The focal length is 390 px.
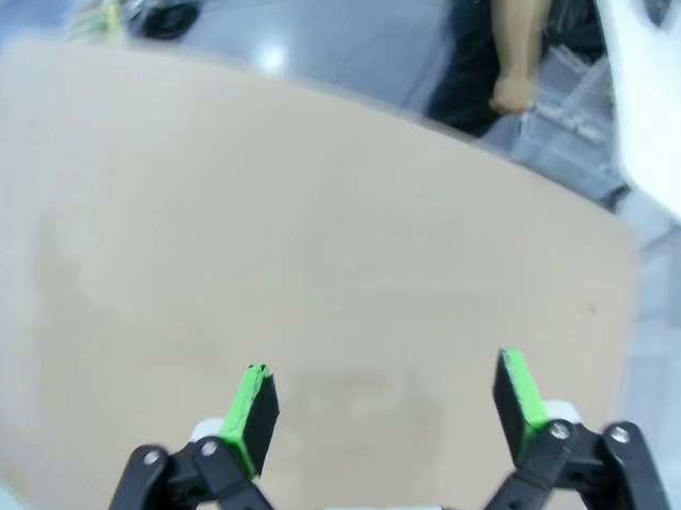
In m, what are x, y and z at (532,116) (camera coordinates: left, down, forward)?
(-0.895, -0.653, 1.601)

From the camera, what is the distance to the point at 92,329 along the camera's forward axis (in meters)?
0.336

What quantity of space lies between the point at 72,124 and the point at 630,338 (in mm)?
759

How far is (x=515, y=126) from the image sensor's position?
5.280 feet

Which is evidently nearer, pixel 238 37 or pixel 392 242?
pixel 392 242

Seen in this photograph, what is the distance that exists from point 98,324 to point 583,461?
0.404m

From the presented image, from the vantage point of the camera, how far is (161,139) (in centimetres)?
41.6

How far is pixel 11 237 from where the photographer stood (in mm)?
362

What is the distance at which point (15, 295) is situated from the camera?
1.111 ft

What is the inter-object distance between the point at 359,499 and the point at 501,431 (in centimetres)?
14.8

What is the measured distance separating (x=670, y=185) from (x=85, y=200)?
0.825m

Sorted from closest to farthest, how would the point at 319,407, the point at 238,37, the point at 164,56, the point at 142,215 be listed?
the point at 319,407, the point at 142,215, the point at 164,56, the point at 238,37

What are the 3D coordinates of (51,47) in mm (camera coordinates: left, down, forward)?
(514, -372, 486)

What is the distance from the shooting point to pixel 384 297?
0.368 meters

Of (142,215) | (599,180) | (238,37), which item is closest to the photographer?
(142,215)

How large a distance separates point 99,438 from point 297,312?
0.237 m

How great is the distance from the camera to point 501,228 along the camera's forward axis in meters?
0.401

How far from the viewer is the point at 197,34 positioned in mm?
1783

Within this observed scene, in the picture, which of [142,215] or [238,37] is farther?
[238,37]

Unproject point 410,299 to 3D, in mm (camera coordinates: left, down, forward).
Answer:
(-67, 43, 368)

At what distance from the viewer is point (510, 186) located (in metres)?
0.421

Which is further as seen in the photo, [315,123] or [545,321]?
[315,123]

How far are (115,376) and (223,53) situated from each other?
1.830 m
